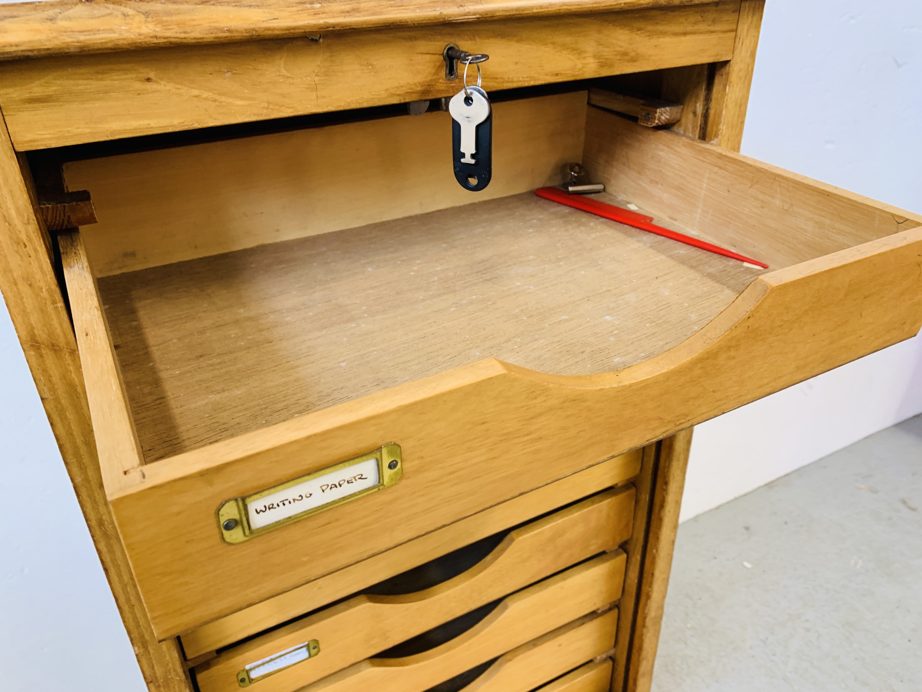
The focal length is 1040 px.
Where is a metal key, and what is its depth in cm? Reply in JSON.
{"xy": [468, 118], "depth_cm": 57.0}
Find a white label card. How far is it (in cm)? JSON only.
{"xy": [312, 494], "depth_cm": 44.4}
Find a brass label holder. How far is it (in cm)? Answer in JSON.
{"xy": [309, 494], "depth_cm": 44.4}
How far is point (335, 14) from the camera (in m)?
0.524
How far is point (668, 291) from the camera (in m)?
0.625
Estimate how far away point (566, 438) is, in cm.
49.6
